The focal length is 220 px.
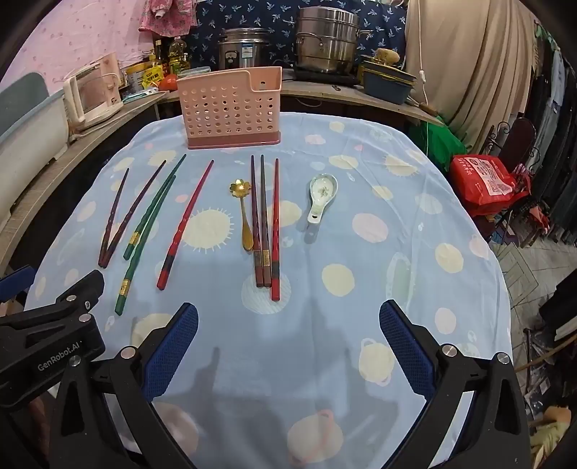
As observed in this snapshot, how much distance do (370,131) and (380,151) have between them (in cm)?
8.9

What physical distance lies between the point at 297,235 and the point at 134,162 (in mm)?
380

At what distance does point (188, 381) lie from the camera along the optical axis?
0.142m

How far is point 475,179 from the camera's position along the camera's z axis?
2.247 feet

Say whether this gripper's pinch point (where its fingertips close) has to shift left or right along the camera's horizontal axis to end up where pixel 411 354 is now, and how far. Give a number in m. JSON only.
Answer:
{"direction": "right", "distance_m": 0.049}

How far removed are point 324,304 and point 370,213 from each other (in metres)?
0.142

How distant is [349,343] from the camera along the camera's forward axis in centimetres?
17.2

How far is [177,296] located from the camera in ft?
0.631

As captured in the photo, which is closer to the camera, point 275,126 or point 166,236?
point 166,236

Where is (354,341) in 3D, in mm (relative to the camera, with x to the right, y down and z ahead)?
(55, 84, 173)

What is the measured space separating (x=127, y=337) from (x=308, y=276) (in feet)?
0.624

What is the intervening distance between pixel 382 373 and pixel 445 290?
0.121m

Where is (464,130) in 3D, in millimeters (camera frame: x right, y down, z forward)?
(1046, -677, 905)

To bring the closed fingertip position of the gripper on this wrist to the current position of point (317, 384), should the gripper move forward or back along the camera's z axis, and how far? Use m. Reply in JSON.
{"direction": "forward", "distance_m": 0.020}

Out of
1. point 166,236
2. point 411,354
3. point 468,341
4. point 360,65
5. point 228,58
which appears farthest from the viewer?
point 360,65

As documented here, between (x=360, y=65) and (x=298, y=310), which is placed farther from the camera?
(x=360, y=65)

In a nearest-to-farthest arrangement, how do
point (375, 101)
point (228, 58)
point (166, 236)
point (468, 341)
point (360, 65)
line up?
point (468, 341) → point (166, 236) → point (375, 101) → point (228, 58) → point (360, 65)

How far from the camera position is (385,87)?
632mm

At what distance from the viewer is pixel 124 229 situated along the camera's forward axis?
24.3cm

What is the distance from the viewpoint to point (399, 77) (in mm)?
571

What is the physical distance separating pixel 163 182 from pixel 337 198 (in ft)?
0.894

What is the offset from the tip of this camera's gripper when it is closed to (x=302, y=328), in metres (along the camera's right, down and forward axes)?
(0.010, 0.036, 0.052)

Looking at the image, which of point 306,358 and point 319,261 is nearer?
point 306,358

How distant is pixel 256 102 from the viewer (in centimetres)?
32.6

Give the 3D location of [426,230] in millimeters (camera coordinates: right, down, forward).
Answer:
(182, -16, 258)

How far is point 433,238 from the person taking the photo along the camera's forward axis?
0.250 metres

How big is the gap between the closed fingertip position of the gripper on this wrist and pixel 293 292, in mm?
74
